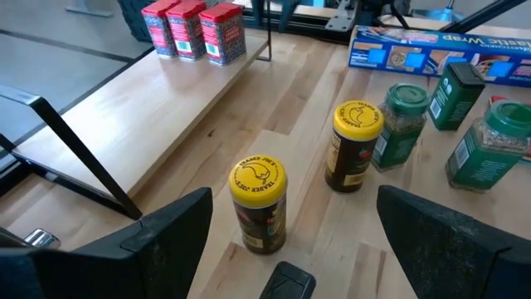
Which way would a fan aimed from the yellow-lidded jar at pixel 257,178 at the green-lidded spice jar at pixel 493,146 push the air, right or left as seen by the camera?
=> right
Is the horizontal gap from the green-lidded spice jar at pixel 493,146 to the right edge bigger than half the image width?
=> no
